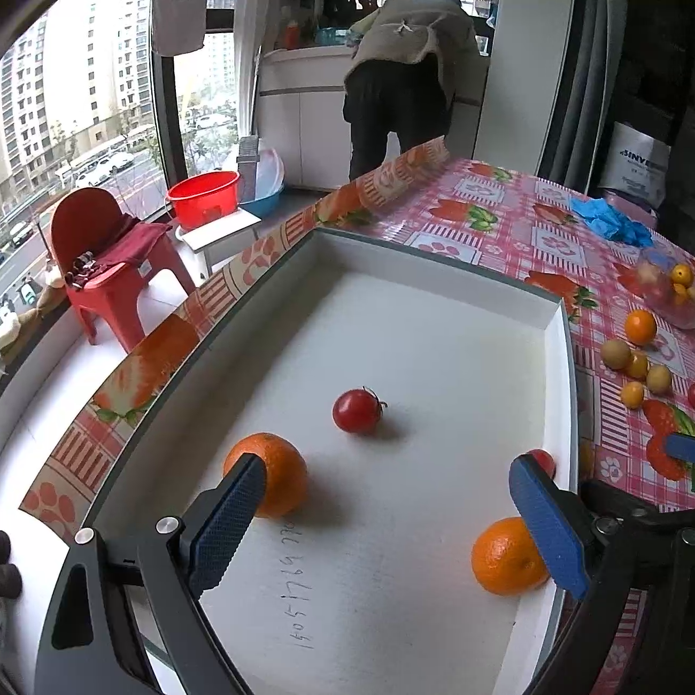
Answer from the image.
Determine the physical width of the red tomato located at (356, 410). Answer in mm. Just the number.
24
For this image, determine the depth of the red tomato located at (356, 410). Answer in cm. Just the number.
16
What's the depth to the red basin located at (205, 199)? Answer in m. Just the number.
1.04
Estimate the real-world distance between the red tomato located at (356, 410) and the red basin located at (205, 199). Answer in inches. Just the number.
52
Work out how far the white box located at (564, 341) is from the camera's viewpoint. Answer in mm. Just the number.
195
